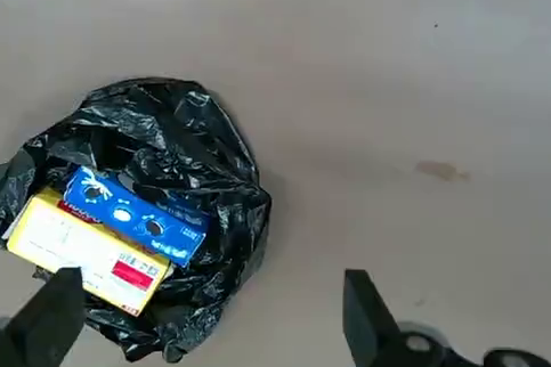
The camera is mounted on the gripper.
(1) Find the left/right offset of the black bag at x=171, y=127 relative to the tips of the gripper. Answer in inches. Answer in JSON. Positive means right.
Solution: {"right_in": -2.8}
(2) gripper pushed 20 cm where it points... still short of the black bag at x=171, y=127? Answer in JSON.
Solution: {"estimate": true}
